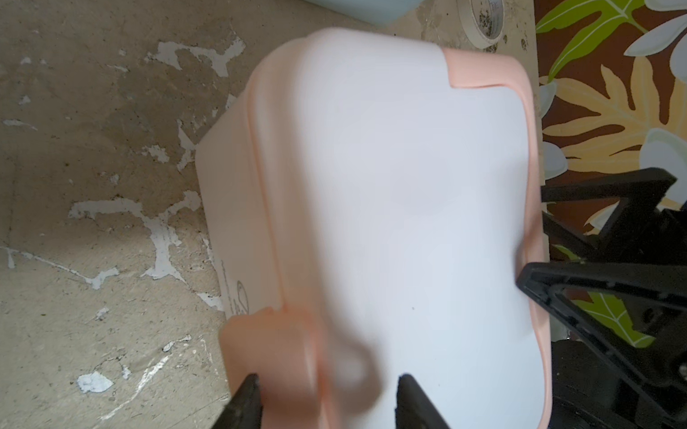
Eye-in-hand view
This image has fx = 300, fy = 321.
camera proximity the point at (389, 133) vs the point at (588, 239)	the point at (389, 133)
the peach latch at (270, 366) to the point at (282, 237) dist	37 millimetres
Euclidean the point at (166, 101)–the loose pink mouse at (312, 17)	loose pink mouse not visible
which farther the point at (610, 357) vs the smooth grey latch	smooth grey latch not found
